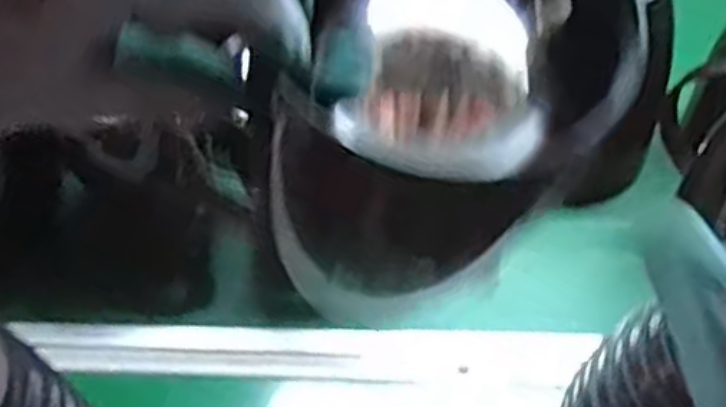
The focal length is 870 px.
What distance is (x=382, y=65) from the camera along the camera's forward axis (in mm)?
307

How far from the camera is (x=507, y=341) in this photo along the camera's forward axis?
697mm

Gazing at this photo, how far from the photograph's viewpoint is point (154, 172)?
693 millimetres

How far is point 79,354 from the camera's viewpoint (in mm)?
673

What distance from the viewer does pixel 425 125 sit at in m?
0.31

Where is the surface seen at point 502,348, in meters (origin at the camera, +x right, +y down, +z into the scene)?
(0.112, 0.118, 0.698)

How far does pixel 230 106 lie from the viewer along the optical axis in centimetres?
29.5

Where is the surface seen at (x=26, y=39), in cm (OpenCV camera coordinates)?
(-8.5, -4.1, 22.0)

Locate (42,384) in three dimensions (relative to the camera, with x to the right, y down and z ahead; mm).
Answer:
(-191, 108, 505)

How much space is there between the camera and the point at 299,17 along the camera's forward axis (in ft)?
0.88

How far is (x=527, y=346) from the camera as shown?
0.69 metres

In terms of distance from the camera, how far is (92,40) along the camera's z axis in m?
0.24
